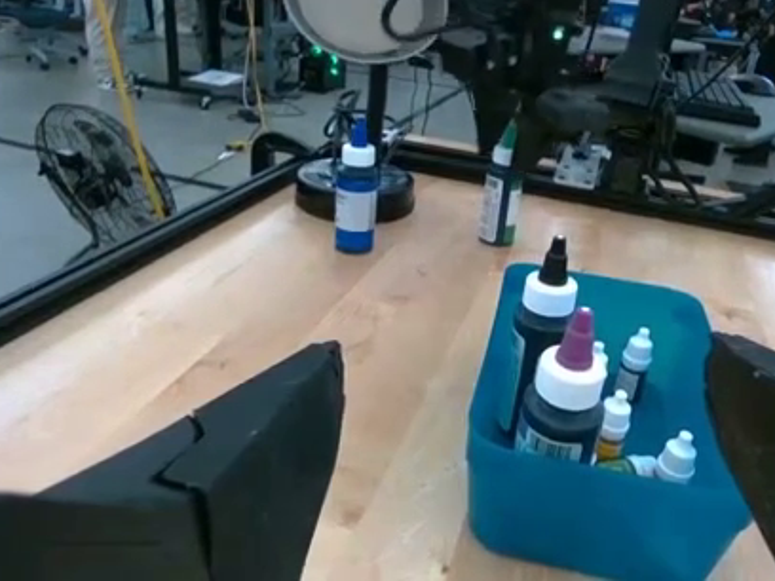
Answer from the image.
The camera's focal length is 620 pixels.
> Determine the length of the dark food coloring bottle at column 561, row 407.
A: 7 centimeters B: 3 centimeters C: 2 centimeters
A
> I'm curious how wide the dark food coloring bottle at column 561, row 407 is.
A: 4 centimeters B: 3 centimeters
B
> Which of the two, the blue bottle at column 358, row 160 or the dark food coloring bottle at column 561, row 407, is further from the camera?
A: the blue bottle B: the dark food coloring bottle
A
